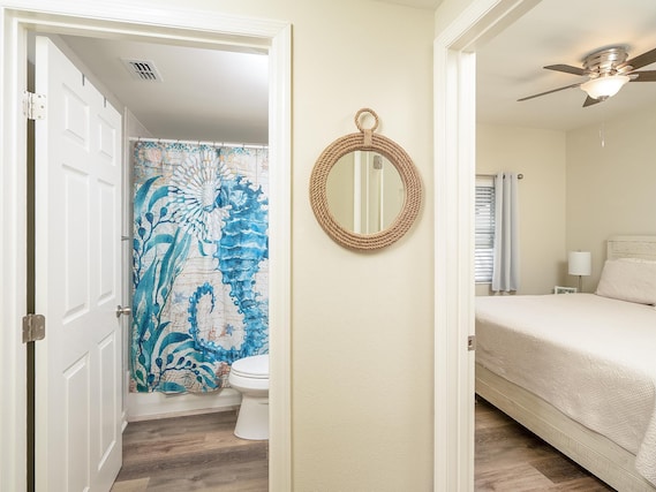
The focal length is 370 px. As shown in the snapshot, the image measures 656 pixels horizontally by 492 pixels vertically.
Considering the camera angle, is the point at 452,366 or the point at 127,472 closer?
the point at 452,366

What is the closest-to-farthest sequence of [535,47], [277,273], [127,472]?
[277,273] < [127,472] < [535,47]

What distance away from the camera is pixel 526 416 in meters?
2.46

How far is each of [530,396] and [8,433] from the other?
269 centimetres

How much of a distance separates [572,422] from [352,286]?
5.53 ft

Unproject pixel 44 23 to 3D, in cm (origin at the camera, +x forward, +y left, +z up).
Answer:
(121, 94, 73)

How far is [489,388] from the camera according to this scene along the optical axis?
9.37 ft

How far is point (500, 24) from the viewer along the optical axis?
4.02 feet

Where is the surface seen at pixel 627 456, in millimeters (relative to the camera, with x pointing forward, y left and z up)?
(1804, -1441, -1015)

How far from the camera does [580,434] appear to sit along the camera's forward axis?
6.80 feet

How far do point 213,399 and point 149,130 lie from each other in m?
2.50

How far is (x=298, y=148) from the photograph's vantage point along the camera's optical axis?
4.53 feet

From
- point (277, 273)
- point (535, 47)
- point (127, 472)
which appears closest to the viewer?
point (277, 273)

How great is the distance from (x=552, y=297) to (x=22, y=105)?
412 centimetres

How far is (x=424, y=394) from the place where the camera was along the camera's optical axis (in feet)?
4.96

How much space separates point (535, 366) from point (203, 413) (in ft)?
7.78

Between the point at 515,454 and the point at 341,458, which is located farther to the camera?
the point at 515,454

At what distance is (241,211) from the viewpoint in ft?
9.25

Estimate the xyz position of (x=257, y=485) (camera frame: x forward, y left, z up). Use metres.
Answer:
(2.01, 0.38, -1.30)

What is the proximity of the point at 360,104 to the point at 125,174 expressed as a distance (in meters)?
1.96

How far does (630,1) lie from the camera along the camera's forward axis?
1980 mm

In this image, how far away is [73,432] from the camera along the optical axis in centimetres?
149

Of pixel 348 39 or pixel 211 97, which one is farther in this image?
pixel 211 97
